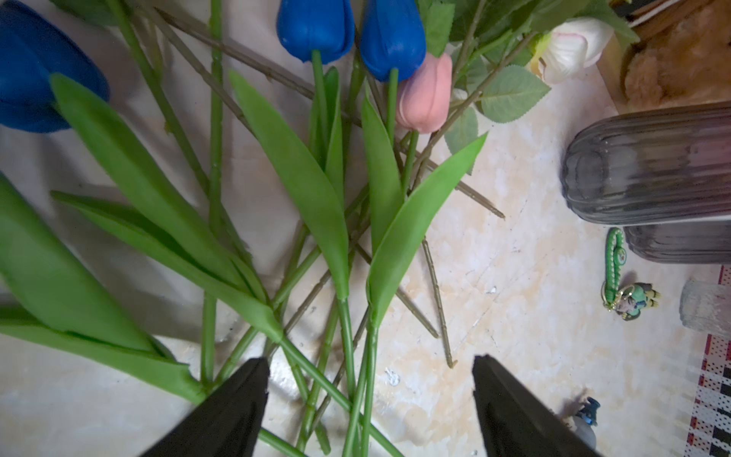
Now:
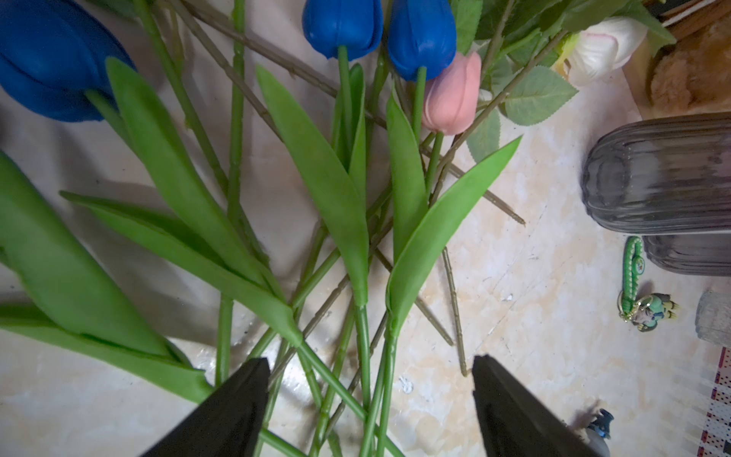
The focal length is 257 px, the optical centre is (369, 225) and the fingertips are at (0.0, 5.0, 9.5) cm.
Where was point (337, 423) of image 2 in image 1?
[324, 416]
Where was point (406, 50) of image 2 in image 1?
[376, 52]
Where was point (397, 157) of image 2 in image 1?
[372, 155]
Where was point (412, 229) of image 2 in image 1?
[388, 223]
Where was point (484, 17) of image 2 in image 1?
[457, 20]
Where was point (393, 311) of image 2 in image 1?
[373, 303]
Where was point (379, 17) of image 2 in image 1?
[350, 22]
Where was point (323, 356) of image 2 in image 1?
[308, 351]
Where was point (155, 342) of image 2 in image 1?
[139, 338]
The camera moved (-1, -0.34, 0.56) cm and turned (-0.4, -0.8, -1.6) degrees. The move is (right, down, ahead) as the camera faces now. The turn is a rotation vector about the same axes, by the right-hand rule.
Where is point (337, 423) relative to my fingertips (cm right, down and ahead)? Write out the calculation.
Match in image 1: (324, 416)
Lens distortion: small
Corrected for the turn = (324, 416) rotated by (0.4, 0.8, 1.6) degrees = (323, 411)
Disparity in x = 323 − 337 = -14 px
Pixels from centre = 323 − 369 = -46 px
Depth = (focal length × move right − pixels from centre × move ahead) / disparity = (257 × (-1) − (-46) × 0.56) / (-14) = (-257 − (-25.76)) / (-14) = -231.24 / (-14) = 16.5 cm
Right of the camera ≈ -2.1 cm
Down from the camera ≈ 11.9 cm
Offset = (right, down, depth) − fingertips = (-2.1, 11.9, 16.5) − (0.0, 5.0, 9.5) = (-2.1, 6.9, 7.0) cm
Is that point where the fingertips would close? no
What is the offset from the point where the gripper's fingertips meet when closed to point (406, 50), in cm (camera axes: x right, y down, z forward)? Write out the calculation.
Match in image 1: (376, 52)
Lens distortion: small
Corrected for the turn = (376, 52) rotated by (0.4, 0.8, 1.6) degrees = (385, 50)
Disparity in x = 385 − 406 = -21 px
Pixels from centre = 385 − 369 = 16 px
Depth = (focal length × move right − pixels from centre × move ahead) / disparity = (257 × (-1) − 16 × 0.56) / (-21) = (-257 − 8.96) / (-21) = -265.96 / (-21) = 12.7 cm
Right of the camera ≈ 1.8 cm
Down from the camera ≈ -8.1 cm
Offset = (right, down, depth) − fingertips = (1.8, -8.1, 12.7) − (0.0, 5.0, 9.5) = (1.8, -13.1, 3.2) cm
Is that point where the fingertips would close? no
